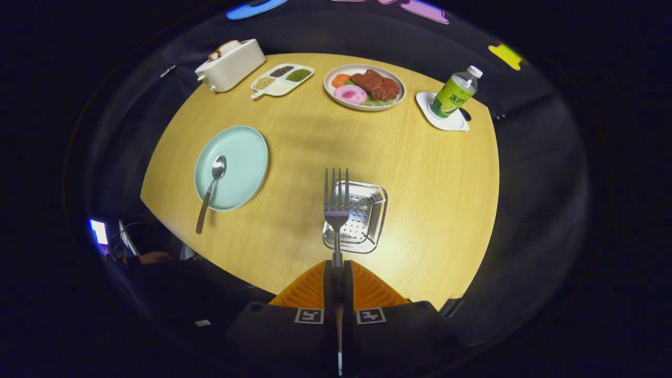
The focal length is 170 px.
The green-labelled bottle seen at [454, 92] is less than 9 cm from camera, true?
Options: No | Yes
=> No
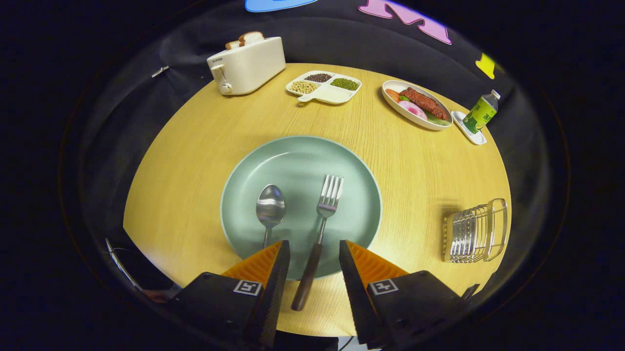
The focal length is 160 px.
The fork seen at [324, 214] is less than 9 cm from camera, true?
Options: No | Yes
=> No
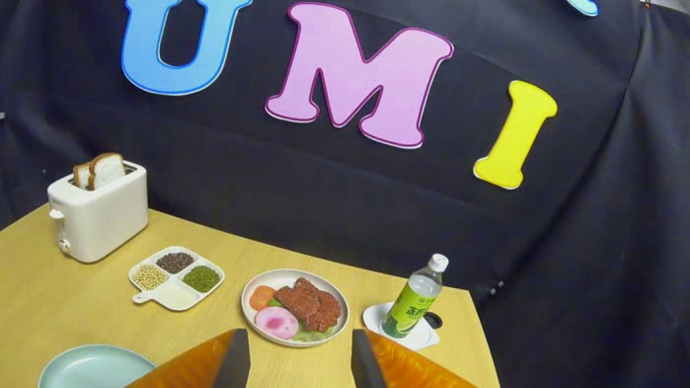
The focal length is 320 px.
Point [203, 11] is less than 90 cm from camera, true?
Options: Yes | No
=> Yes
